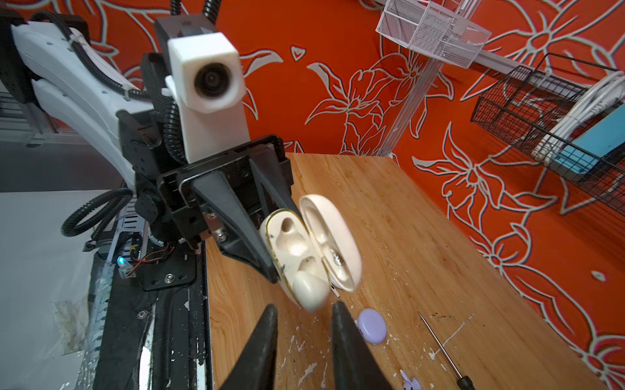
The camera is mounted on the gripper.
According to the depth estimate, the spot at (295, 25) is 535 mm from the camera.
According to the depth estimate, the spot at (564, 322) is 505 mm from the camera.
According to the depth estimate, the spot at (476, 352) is 402 mm from the camera.
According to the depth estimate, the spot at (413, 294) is 454 mm from the camera.
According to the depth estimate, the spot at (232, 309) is 335 mm from the camera.
